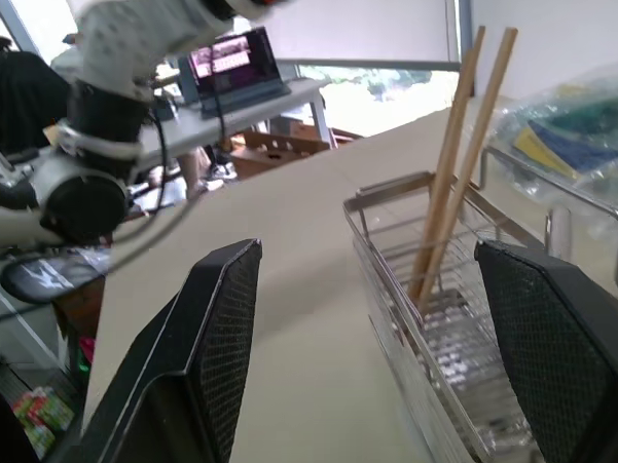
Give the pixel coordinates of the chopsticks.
(452,160)
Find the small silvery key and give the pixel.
no small silvery key visible
